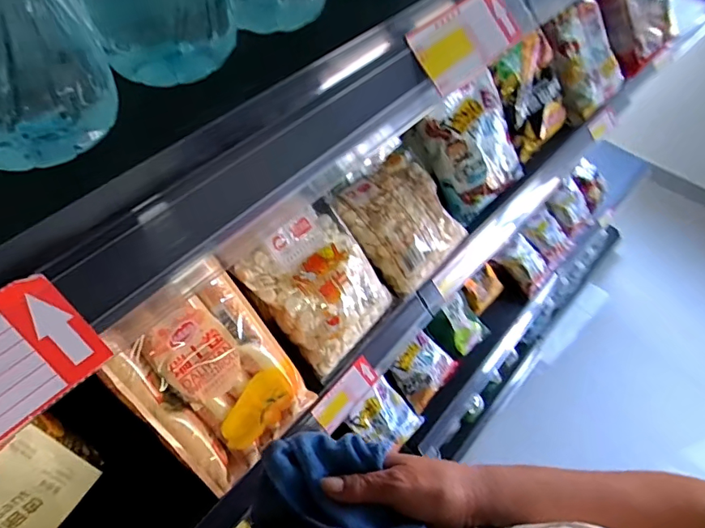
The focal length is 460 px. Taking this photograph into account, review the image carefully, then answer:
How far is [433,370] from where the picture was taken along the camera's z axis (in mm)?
1093

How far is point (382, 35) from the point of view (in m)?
0.247

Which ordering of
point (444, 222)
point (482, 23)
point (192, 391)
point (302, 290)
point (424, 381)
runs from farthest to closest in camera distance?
point (424, 381) > point (444, 222) > point (302, 290) > point (192, 391) > point (482, 23)

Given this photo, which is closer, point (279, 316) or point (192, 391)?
point (192, 391)

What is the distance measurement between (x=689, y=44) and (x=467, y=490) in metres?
1.669

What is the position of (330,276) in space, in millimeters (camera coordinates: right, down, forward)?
(-26, 14, 531)

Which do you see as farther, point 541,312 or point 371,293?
point 541,312

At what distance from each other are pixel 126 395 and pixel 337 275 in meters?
0.246

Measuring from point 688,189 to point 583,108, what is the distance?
5.707 feet

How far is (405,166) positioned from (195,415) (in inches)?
16.26

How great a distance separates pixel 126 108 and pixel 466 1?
203 mm

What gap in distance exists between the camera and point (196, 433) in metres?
0.436

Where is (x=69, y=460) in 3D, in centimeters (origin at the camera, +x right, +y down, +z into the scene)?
(-25.1, 17.4, 41.0)

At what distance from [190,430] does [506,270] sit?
3.452 ft

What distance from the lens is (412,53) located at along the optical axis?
25.0 centimetres

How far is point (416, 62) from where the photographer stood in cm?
25.1

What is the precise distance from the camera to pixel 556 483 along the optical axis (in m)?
0.375

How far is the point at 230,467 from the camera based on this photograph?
452 millimetres

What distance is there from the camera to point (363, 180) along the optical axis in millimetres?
613

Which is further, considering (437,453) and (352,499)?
(437,453)

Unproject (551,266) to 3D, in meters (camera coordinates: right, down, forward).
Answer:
(0.587, 0.008, 1.365)

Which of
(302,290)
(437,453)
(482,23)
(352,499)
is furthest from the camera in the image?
(437,453)

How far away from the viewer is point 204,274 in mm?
438
